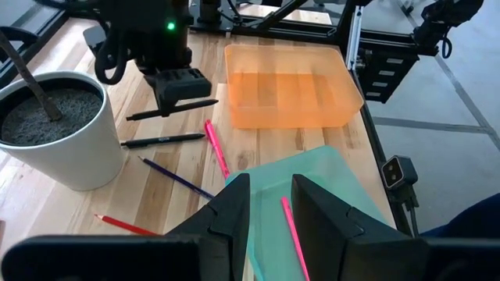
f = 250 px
Q: Suppose two copies of the black pen at (134,144) slid sideways at the same speed in opposite directions. Which way, right or left, is the one that exits the photo first going?
A: left
Q: If the gripper slid straight sideways into the black pen at (134,144), which side of the black pen at (134,144), as the camera sees it, would take the hit, right or left?
A: right
